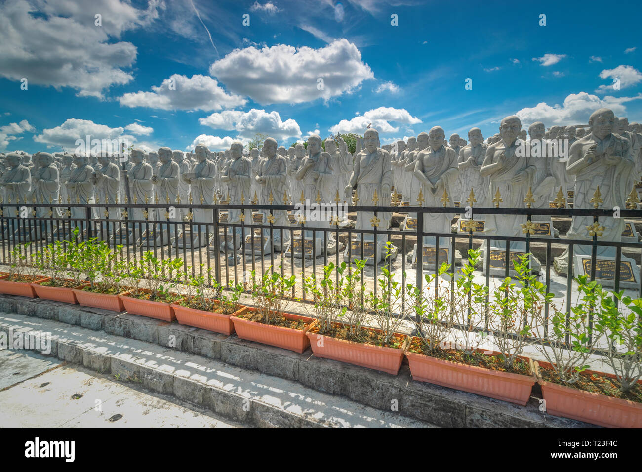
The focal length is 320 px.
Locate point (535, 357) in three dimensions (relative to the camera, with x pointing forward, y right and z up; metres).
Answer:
(2.98, 1.99, -1.13)

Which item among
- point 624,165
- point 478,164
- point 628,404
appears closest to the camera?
point 628,404

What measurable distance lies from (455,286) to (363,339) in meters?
2.63

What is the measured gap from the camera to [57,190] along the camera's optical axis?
12.4 metres

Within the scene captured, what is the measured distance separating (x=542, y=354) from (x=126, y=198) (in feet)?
40.5

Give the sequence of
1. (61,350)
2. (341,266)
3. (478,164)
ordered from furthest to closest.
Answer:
(478,164) > (61,350) > (341,266)

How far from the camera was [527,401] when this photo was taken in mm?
2439

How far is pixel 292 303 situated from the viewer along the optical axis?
14.5 feet

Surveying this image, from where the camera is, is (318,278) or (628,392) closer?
(628,392)

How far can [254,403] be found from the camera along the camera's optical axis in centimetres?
289

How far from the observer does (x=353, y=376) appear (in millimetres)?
2930

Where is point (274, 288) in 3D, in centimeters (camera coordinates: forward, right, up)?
(373, -54, -61)

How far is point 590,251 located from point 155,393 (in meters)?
8.18

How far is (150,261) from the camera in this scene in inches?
201

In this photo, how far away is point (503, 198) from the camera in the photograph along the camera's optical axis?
280 inches

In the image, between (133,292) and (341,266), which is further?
(133,292)

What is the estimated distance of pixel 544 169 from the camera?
7461 millimetres

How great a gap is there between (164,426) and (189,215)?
286 centimetres

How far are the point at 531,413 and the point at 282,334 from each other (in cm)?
223

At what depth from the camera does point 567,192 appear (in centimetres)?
1143

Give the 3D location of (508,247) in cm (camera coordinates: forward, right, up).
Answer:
(303, 177, -11)

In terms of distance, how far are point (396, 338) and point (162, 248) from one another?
3.64 m

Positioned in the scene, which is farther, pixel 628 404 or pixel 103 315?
pixel 103 315
